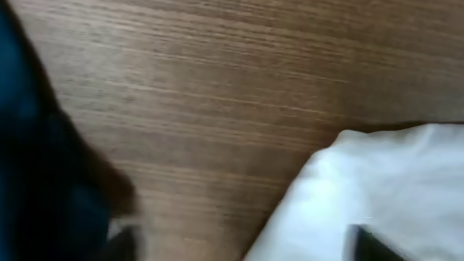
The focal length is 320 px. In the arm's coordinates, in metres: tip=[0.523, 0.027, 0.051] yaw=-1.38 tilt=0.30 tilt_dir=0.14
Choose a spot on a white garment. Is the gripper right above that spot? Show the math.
White garment: at (447, 187)
Where the gripper would land: (243, 177)
Offset right in the picture ≈ 0.103 m
Offset up in the picture ≈ -0.005 m
Picture right, in the arm's axes = (cos(yaw), sin(yaw)) = (cos(-1.38), sin(-1.38)) = (0.190, -0.982)
Picture up, in the arm's axes = (-sin(yaw), cos(yaw)) = (0.982, 0.190)
Move = offset right * picture right + offset up * picture up = 0.103 * (0.190, -0.982) + (-0.005) * (0.982, 0.190) = (0.015, -0.102) m
Goal = tip + move = (0.523, 0.027) + (0.015, -0.102) = (0.538, -0.075) m
Distance to move = sqrt(0.015^2 + (-0.102)^2) = 0.103 m
Lined up (within 0.02 m)? 0.103 >= 0.02, so no
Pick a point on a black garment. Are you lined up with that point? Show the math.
Black garment: at (22, 209)
Where the gripper would land: (243, 177)
Offset right in the picture ≈ -0.092 m
Offset up in the picture ≈ -0.007 m
Picture right, in the arm's axes = (cos(yaw), sin(yaw)) = (cos(-1.38), sin(-1.38)) = (0.190, -0.982)
Picture up, in the arm's axes = (-sin(yaw), cos(yaw)) = (0.982, 0.190)
Move = offset right * picture right + offset up * picture up = -0.092 * (0.190, -0.982) + (-0.007) * (0.982, 0.190) = (-0.024, 0.089) m
Goal = tip + move = (0.523, 0.027) + (-0.024, 0.089) = (0.499, 0.116) m
Distance to move = sqrt((-0.024)^2 + 0.089^2) = 0.092 m
Lined up (within 0.02 m)? 0.092 >= 0.02, so no
